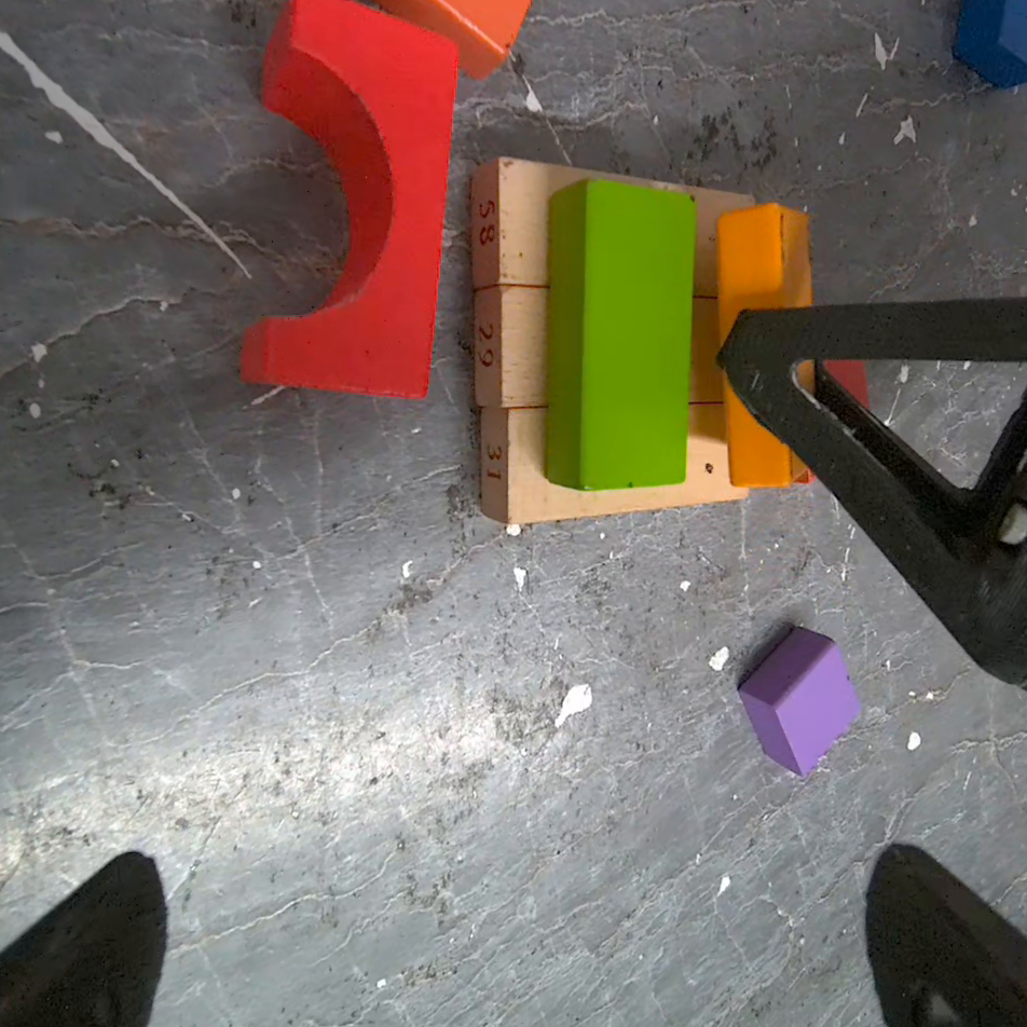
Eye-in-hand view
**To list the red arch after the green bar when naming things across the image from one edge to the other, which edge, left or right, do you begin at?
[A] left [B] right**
B

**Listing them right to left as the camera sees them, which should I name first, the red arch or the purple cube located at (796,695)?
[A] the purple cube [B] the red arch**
A

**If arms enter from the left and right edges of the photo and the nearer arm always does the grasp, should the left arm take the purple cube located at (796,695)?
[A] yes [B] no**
B

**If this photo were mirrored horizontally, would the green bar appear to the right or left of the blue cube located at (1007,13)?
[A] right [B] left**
A

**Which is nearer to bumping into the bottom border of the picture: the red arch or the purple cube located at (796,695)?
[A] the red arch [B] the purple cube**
B

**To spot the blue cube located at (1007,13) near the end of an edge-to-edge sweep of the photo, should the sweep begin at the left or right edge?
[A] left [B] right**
A

